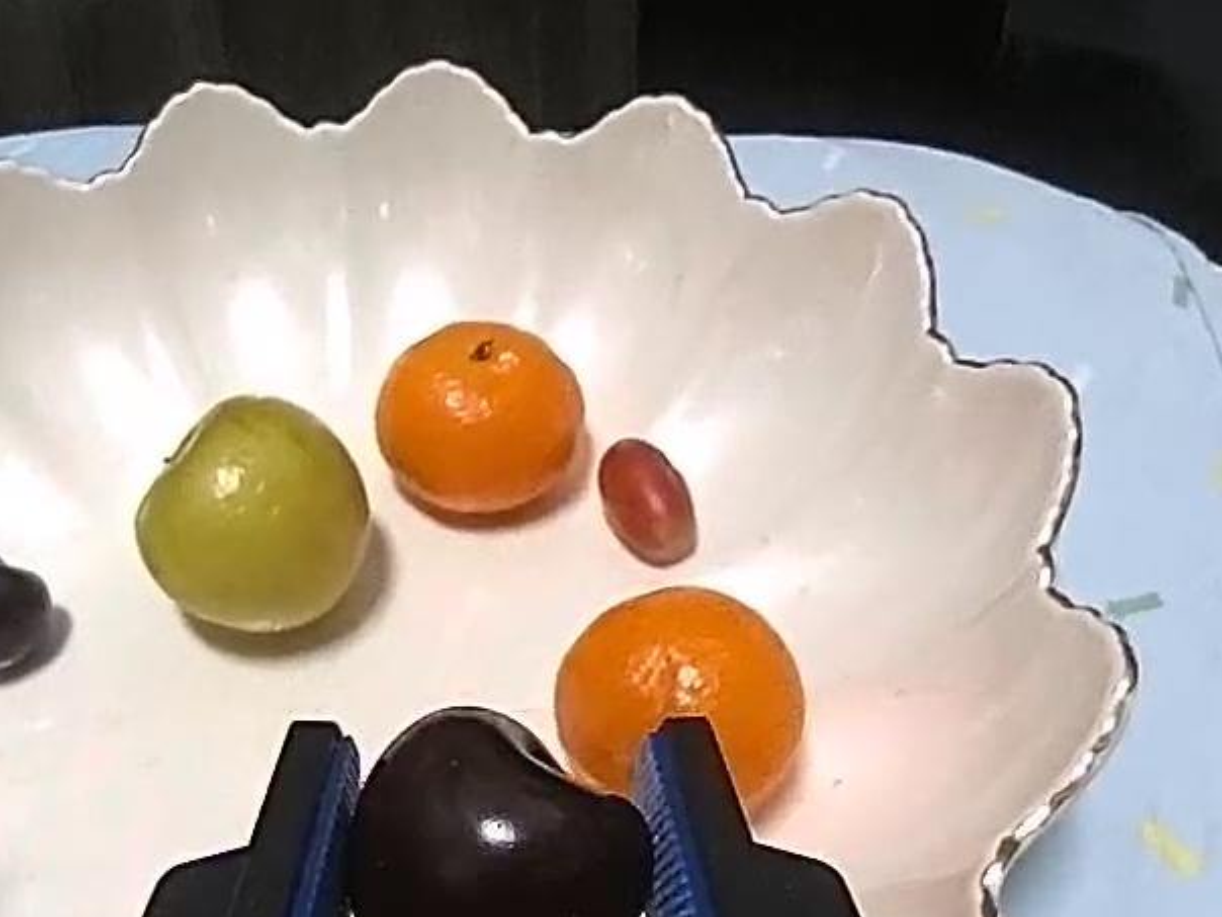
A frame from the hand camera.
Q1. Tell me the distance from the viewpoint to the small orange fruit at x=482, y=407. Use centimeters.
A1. It's about 26.8 cm away.

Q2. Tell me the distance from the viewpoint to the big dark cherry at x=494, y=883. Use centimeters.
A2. It's about 9.9 cm away.

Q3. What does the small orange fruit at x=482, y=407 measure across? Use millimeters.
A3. Probably around 46 mm.

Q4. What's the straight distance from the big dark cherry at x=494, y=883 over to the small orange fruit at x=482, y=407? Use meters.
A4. Approximately 0.174 m.

